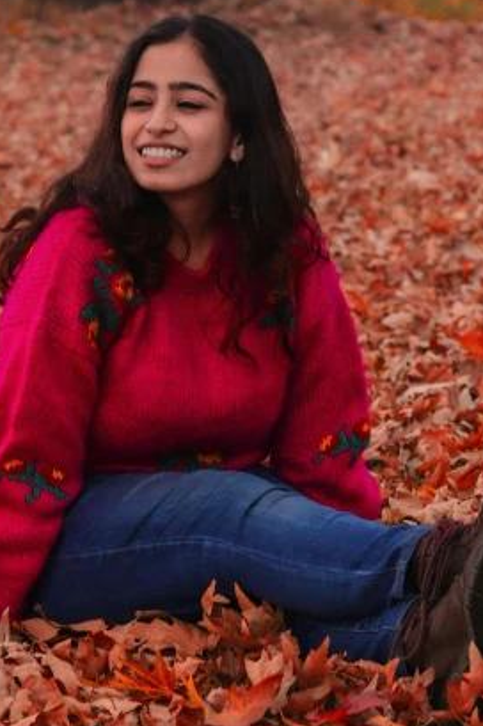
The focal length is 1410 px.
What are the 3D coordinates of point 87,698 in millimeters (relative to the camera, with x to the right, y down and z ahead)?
(-338, 738, 3085)

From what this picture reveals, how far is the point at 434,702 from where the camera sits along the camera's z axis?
294cm

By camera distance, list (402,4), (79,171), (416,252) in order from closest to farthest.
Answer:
(79,171), (416,252), (402,4)

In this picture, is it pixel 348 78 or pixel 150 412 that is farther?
pixel 348 78

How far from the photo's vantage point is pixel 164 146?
11.1 ft

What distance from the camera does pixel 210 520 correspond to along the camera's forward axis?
10.6 feet

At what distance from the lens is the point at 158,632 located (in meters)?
3.28

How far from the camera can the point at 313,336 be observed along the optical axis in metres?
3.60

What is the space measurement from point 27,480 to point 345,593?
0.79m

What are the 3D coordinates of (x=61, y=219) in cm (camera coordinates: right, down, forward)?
(-44, -35, 345)

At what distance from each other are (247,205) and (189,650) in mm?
1096

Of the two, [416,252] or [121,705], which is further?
[416,252]

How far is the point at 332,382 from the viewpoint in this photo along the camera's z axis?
363 centimetres

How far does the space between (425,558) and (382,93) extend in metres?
8.96

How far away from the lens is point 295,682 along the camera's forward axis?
10.1 feet

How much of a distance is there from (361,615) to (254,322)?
800 millimetres

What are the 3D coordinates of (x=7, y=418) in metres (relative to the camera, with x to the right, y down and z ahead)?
(-0.54, 0.13, 3.26)

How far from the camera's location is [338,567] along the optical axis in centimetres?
309

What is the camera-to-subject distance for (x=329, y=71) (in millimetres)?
12620

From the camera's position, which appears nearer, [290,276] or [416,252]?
[290,276]

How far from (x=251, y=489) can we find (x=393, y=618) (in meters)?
0.44

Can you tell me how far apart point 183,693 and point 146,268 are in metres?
1.01

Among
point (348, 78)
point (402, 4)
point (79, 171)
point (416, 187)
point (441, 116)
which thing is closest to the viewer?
point (79, 171)
